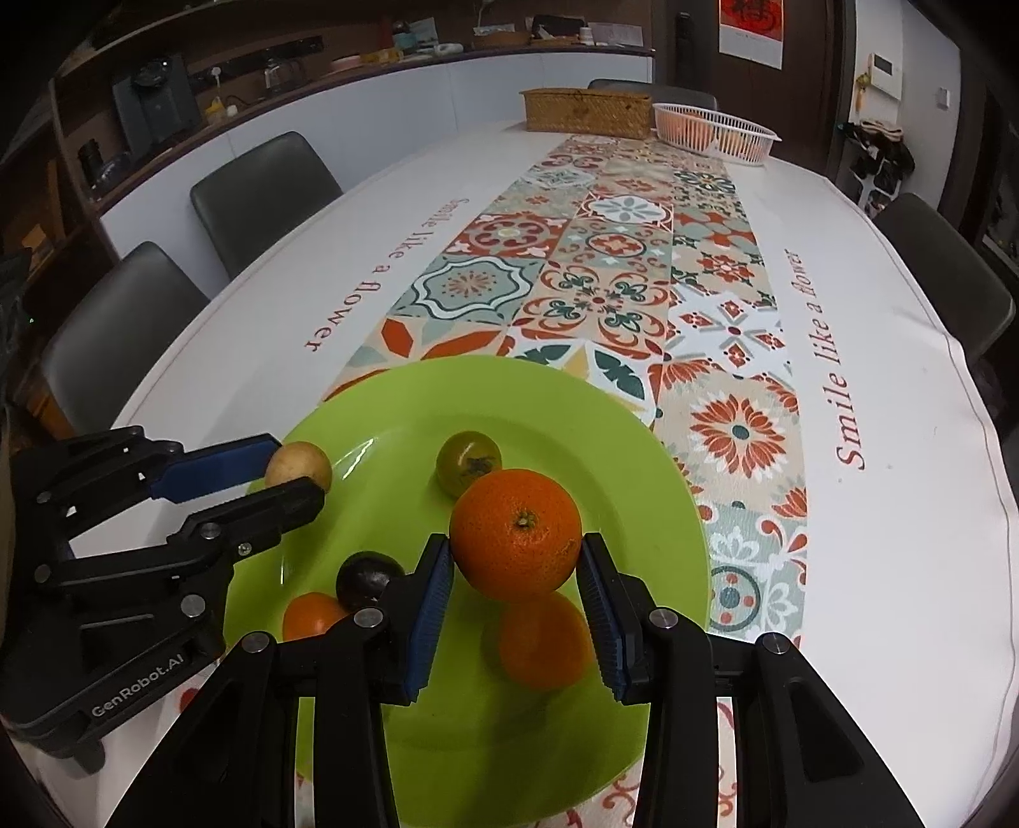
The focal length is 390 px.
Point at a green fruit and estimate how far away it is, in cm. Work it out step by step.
Pixel: (469, 455)
Edges: (436, 479), (493, 441)
Apparent size = √((493 - 436)² + (479 - 441)²) = 69 px
True size ≈ 3.0 cm
Depth = focal length × true size / apparent size = 390 × 3.0 / 69 = 17.0 cm
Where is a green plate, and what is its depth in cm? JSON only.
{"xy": [483, 751], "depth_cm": 10.9}
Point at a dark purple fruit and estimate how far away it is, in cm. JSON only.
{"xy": [366, 573], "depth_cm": 13.6}
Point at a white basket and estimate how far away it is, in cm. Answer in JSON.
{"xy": [712, 133], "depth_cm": 49.0}
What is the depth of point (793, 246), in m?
0.31
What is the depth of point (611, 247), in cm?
30.4
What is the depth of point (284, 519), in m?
0.11
